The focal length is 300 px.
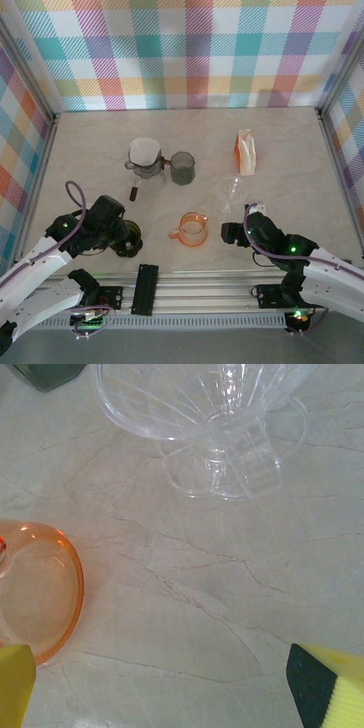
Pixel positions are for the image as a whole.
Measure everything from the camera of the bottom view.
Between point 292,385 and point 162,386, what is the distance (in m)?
0.10

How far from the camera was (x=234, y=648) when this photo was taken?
0.17m

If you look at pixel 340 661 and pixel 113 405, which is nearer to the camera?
pixel 340 661

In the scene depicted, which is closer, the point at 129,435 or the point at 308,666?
the point at 308,666

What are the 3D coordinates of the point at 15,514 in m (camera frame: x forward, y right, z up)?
(0.243, -0.143, 0.028)

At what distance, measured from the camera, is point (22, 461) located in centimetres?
25.6

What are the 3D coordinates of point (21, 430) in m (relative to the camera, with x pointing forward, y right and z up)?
(0.267, -0.151, 0.109)

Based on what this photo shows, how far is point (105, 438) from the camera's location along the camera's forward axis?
234 millimetres

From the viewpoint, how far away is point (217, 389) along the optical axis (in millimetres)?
214

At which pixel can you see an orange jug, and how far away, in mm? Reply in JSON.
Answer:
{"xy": [0, 592], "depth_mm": 226}

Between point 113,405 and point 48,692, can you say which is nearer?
point 113,405

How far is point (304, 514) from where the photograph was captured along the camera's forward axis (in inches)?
6.97

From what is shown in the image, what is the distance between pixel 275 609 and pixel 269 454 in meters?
0.10

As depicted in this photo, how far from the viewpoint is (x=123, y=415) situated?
130 millimetres

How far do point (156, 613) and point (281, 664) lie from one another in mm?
76

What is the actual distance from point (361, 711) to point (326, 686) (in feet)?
0.04

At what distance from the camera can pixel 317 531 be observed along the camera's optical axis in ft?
0.57

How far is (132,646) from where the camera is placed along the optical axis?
0.19 meters
